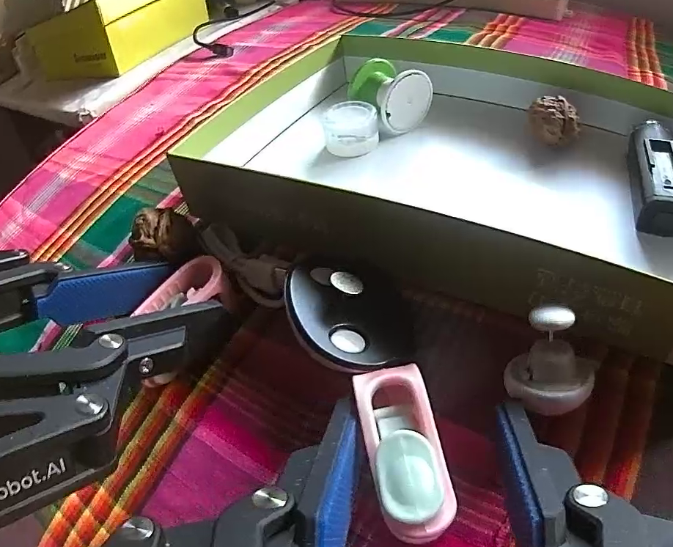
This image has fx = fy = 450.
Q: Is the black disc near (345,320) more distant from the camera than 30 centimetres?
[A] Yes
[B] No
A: B
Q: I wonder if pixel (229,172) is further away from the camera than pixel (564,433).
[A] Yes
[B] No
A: A
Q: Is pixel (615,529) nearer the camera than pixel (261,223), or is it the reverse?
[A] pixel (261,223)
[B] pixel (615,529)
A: B
